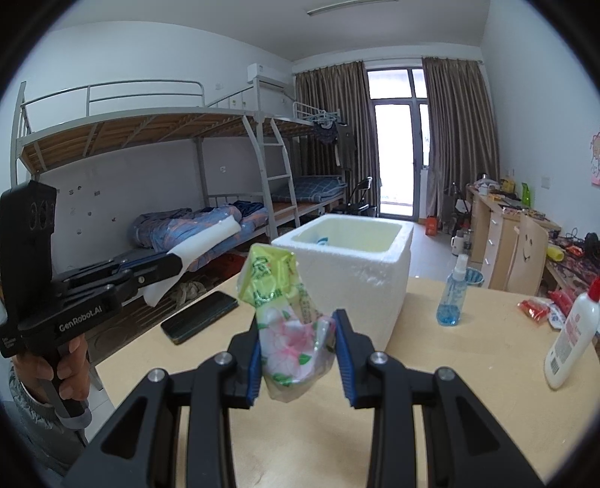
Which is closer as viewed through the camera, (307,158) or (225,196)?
(225,196)

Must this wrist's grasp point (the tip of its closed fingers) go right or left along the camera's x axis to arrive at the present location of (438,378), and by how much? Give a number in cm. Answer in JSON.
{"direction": "right", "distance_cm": 4.6}

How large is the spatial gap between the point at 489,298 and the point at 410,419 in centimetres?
49.8

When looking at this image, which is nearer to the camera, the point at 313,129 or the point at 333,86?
the point at 313,129

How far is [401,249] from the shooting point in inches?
10.05

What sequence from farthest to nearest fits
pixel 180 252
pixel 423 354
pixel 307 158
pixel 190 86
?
pixel 307 158 > pixel 190 86 > pixel 423 354 > pixel 180 252

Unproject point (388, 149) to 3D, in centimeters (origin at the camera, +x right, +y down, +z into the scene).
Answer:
(141.6, -171.2, 323.2)

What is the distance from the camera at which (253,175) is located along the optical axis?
3.128 metres

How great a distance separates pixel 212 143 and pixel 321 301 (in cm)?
280.1

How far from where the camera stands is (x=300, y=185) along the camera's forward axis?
339.2cm

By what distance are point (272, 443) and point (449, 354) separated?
0.910 ft

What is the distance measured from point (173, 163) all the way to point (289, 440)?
8.510ft

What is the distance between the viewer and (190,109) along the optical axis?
1176 millimetres

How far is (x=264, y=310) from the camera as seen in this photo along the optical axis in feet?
0.310

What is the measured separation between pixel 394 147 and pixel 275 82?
2.164 m

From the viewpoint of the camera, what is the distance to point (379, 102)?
2953mm

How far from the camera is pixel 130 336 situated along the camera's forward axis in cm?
121.0

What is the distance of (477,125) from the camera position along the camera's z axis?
2.132 metres

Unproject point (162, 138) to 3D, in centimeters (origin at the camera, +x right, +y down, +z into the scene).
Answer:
(-131.1, -111.5, 169.9)

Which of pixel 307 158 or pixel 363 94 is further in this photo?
pixel 307 158

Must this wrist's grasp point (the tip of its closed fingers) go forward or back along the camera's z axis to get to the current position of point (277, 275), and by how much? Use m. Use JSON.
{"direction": "back", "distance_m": 0.024}

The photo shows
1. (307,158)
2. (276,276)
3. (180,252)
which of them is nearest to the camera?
(276,276)

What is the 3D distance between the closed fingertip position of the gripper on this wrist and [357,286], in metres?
0.147

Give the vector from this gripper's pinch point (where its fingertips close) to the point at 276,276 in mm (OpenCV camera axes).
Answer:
(-12, -27, -24)

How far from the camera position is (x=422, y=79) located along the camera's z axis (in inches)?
94.46

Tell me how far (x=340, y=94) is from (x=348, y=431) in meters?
4.043

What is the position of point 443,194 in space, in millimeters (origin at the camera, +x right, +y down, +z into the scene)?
(2013, -860, 2716)
